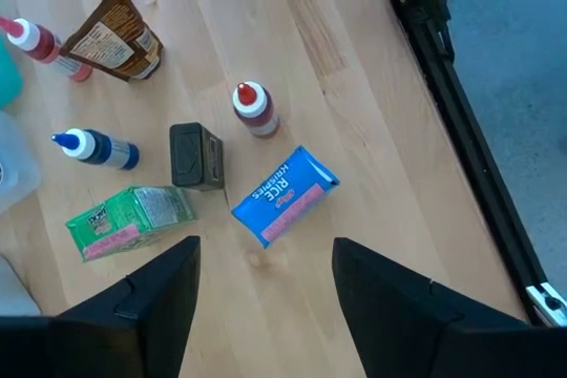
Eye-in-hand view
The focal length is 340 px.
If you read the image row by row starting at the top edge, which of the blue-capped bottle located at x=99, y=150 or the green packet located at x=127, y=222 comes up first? The blue-capped bottle
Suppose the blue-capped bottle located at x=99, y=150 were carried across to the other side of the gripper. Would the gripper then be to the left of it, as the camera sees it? Yes
